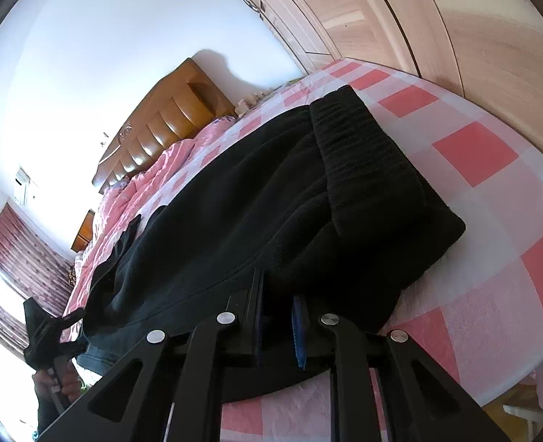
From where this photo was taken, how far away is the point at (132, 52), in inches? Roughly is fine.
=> 48 in or so.
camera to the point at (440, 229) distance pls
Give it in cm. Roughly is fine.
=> Roughly 10 cm.
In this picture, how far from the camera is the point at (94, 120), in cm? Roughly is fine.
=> It's about 159 cm away.
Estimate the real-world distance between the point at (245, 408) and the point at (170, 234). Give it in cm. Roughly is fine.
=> They're about 21 cm apart.
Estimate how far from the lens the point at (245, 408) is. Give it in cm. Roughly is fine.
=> I'd estimate 11 cm.
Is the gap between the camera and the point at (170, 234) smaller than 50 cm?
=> Yes.
